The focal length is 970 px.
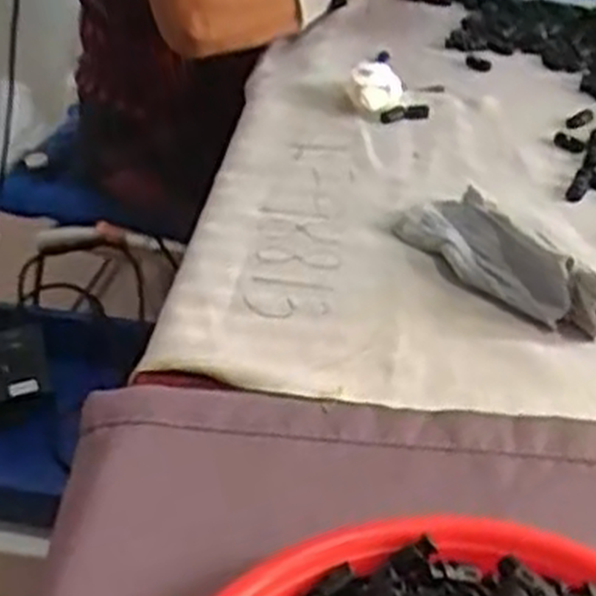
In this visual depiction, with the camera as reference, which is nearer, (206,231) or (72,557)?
(72,557)

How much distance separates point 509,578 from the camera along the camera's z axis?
0.409m

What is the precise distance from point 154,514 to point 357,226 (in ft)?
0.952

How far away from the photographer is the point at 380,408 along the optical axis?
54.3cm

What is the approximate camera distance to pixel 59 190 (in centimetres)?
116.3

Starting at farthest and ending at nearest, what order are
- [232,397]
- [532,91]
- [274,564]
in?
1. [532,91]
2. [232,397]
3. [274,564]

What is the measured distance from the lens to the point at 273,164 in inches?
31.11

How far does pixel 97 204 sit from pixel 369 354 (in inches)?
25.14

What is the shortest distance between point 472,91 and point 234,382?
0.468 metres

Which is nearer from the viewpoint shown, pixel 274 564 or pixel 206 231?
pixel 274 564

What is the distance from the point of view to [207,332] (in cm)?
60.1

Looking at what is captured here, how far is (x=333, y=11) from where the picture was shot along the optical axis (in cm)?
99.6

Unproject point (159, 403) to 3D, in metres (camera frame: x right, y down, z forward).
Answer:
(-0.077, 0.059, 0.549)

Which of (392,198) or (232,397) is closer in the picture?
(232,397)

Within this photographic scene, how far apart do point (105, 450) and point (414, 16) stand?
2.469 ft

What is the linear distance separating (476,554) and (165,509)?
0.161m

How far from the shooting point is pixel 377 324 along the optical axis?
0.607 metres

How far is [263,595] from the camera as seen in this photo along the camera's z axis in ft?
1.386

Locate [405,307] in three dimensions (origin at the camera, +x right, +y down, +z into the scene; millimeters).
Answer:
(69, 6, 617)

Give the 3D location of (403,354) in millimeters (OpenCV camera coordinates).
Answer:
(64, 34, 583)

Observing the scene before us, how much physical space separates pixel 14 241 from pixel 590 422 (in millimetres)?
775

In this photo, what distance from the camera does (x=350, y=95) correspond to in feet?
2.832

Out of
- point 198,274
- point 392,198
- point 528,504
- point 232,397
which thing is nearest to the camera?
point 528,504
